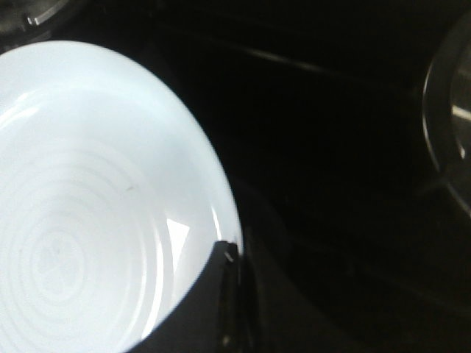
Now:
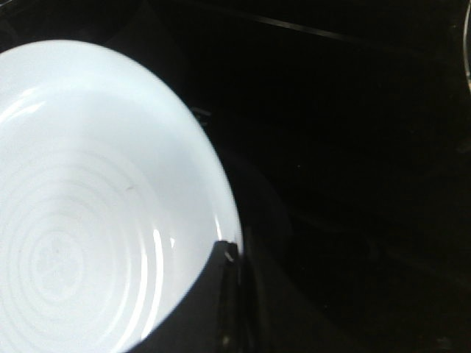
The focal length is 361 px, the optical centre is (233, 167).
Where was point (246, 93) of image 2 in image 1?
[241, 119]
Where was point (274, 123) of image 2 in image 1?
[264, 147]
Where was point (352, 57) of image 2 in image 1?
[333, 92]
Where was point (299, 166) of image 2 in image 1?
[286, 186]
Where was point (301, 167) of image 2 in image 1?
[288, 187]
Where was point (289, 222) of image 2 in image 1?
[277, 235]
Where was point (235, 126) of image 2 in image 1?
[230, 148]
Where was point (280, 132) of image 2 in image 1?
[269, 156]
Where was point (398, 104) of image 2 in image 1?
[371, 135]
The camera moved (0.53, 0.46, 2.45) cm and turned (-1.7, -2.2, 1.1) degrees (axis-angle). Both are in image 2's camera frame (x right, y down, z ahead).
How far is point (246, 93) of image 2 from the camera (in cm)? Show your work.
Same point in image 1: (241, 119)
Lens distortion: small
Corrected for the turn = (241, 119) rotated by (1.7, 2.2, -1.1) degrees = (254, 108)
Shift in y = 108 - 93 = 15 px
Pixels from centre = 108 - 167 = -59 px
Depth = (focal length * move down - pixels from centre * move ahead) / shift = (361 * 0.46 - (-59) * 2.45) / 15 = (166.06 - (-144.55)) / 15 = 310.61 / 15 = 20.7 cm
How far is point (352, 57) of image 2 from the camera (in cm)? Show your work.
Same point in image 1: (333, 92)
Lens distortion: small
Corrected for the turn = (333, 92) rotated by (1.7, 2.2, -1.1) degrees = (347, 78)
Shift in y = 78 - 57 = 21 px
Pixels from centre = 78 - 167 = -89 px
Depth = (focal length * move down - pixels from centre * move ahead) / shift = (361 * 0.46 - (-89) * 2.45) / 21 = (166.06 - (-218.05)) / 21 = 384.11 / 21 = 18.3 cm
